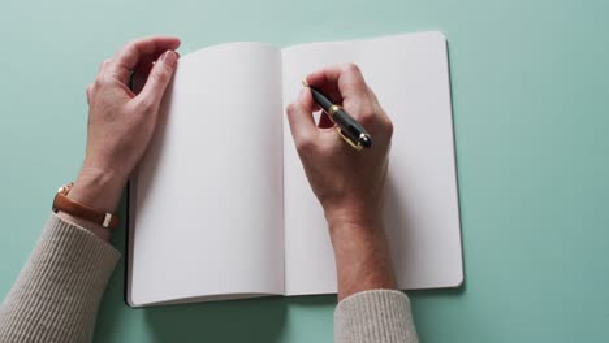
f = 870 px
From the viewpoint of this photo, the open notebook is 28 in away.
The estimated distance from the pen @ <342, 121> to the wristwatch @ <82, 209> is 9 in.
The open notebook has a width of 11 in.
